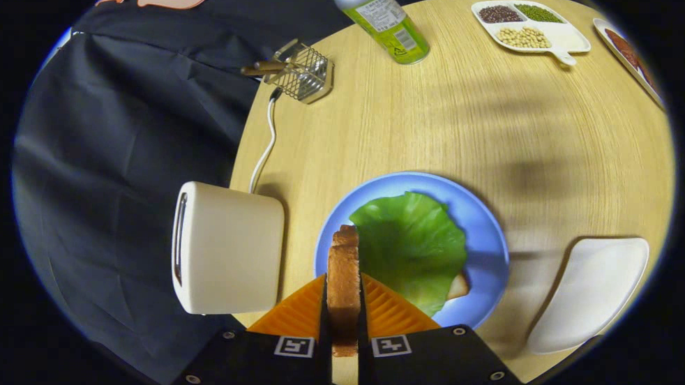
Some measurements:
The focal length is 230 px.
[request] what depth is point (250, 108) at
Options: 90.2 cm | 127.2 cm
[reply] 90.2 cm
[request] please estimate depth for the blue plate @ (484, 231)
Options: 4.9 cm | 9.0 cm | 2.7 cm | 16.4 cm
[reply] 16.4 cm
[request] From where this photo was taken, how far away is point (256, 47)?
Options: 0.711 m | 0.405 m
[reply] 0.711 m
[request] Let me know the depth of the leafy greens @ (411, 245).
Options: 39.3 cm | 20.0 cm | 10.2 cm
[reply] 20.0 cm
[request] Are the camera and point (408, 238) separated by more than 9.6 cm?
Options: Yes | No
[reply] Yes
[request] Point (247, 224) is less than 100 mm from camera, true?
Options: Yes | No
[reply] No
